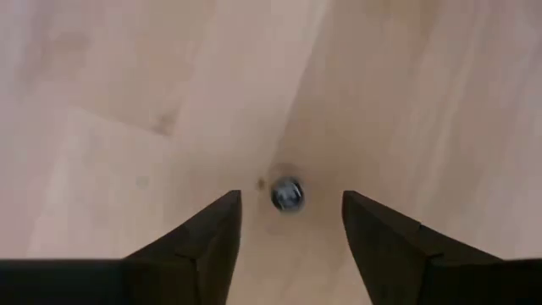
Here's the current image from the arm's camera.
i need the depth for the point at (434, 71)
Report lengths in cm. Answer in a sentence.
That's 11.9 centimeters.
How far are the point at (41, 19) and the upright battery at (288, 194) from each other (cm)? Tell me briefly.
12.9 centimeters or so.
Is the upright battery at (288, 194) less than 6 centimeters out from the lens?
no
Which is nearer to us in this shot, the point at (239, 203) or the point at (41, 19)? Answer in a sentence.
It looks like the point at (239, 203) is nearer.
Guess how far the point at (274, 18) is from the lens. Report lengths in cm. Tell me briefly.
Close to 11.7 centimeters.
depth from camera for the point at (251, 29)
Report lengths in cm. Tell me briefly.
11.7 centimeters from the camera.
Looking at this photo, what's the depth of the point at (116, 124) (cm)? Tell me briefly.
Estimated at 12.0 centimeters.
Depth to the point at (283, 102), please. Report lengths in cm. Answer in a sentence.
I'd say 12.0 centimeters.
